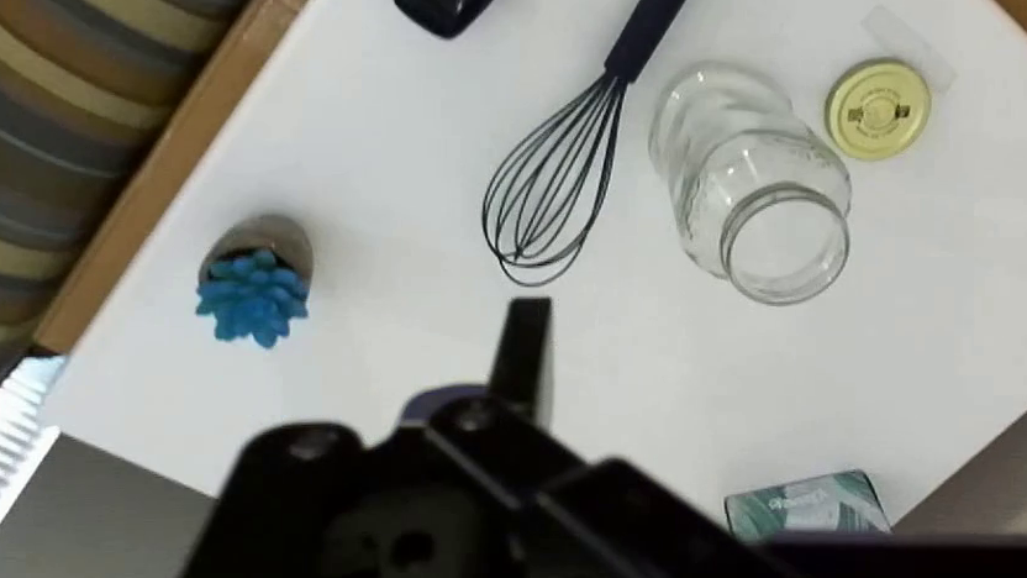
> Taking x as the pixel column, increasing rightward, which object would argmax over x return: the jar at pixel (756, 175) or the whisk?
the jar
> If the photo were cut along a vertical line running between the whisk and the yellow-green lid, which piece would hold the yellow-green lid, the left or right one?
right
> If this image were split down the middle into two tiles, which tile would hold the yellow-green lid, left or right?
right
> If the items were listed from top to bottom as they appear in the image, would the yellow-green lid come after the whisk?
no
